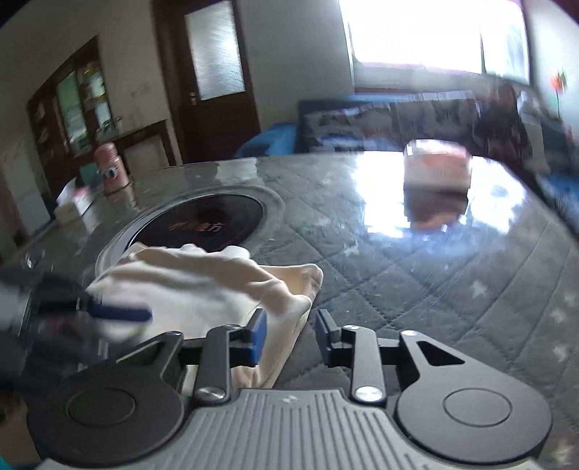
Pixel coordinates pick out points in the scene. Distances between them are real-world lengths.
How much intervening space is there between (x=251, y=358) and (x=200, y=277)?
185 millimetres

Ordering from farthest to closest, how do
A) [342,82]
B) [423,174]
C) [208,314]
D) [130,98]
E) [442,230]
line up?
[130,98] → [342,82] → [423,174] → [442,230] → [208,314]

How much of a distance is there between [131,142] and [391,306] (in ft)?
7.961

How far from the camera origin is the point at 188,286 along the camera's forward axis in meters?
0.254

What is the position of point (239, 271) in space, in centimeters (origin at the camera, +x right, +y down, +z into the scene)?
(-4.8, 2.0, 25.1)

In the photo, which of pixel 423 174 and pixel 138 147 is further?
pixel 138 147

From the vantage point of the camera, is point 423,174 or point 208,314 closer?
point 208,314

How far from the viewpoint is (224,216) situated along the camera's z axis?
0.420m

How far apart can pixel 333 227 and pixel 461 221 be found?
0.182m

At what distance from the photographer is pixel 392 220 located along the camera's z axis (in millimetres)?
337

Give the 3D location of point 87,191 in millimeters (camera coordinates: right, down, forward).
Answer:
(-601, -177, 617)

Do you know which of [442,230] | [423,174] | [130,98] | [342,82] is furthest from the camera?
[130,98]

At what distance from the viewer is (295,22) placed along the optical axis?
1.463m

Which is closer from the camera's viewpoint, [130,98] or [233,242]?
[233,242]

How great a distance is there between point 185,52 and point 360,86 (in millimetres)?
1690

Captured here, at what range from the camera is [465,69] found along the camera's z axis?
5.842ft

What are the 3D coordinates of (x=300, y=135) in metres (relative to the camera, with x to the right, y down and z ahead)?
(0.077, -0.801, 1.749)

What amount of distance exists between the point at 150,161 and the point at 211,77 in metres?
1.010

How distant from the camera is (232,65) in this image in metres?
2.010

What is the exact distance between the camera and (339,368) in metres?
0.179

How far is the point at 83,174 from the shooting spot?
2904 millimetres

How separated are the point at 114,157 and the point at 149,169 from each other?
1.938 meters

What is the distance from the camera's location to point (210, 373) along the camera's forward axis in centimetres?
6.5
